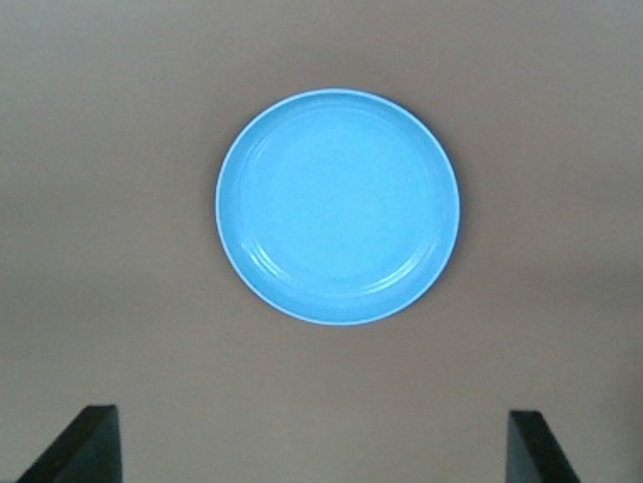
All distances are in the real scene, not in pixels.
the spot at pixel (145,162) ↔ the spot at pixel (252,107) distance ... 10.5 centimeters
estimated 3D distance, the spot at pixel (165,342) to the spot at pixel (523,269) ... 32.7 centimeters
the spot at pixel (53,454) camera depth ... 13.2 centimeters
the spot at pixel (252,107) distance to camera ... 54.3 centimeters
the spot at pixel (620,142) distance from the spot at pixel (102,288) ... 46.5 centimeters
